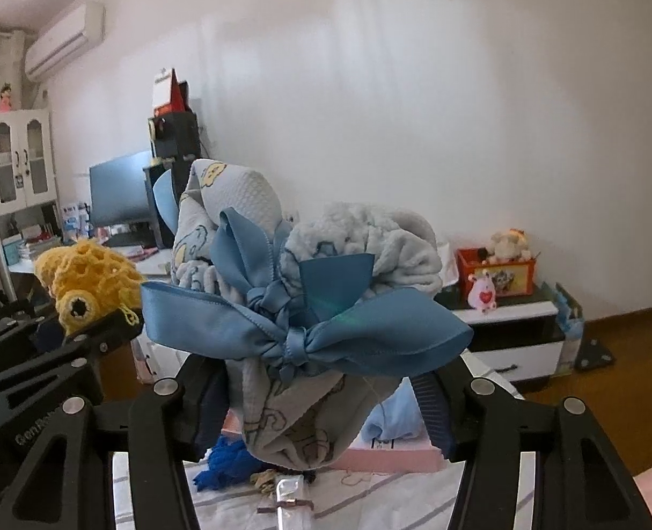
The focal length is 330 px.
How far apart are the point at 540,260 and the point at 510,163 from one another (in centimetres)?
54.5

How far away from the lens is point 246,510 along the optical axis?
296 mm

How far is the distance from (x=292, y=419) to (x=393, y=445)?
0.359 metres

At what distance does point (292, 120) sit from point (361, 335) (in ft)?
5.152

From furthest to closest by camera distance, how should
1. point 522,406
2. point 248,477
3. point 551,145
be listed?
1. point 551,145
2. point 248,477
3. point 522,406

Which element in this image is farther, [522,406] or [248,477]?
[248,477]

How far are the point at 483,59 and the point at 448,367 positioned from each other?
164.2 cm

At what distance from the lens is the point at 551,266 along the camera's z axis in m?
1.481

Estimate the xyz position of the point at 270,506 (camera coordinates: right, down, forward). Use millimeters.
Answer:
(-62, 280, 304)

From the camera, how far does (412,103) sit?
1346 millimetres

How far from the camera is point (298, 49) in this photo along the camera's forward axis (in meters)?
1.344

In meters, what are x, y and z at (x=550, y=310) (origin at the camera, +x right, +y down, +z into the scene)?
(1.001, 0.221, 1.224)

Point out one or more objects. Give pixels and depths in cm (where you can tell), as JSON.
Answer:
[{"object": "red toy box", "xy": [498, 274], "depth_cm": 134.3}, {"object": "low white cabinet", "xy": [514, 328], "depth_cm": 129.1}, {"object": "small clear packet", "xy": [291, 505]}, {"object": "pink box", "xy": [390, 457], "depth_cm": 33.5}]

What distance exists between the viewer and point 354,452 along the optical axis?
0.346m

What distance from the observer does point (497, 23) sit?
1112 mm

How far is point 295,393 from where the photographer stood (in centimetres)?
8.9

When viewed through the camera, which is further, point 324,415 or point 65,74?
point 65,74

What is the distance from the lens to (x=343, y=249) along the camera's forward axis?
0.301ft
